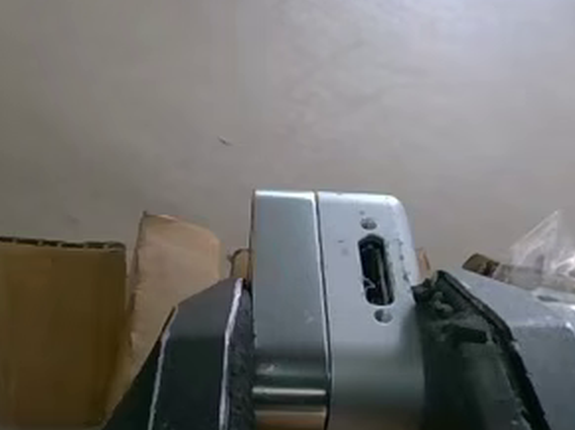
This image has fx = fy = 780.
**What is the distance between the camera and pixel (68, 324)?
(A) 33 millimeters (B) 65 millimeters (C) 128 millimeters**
C

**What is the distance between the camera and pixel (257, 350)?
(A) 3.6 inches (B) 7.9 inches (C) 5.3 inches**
A

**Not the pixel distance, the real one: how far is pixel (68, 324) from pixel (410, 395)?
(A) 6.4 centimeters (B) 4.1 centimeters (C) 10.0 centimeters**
A

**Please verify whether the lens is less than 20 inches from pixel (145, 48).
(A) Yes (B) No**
A

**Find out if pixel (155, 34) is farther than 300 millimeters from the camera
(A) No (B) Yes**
A

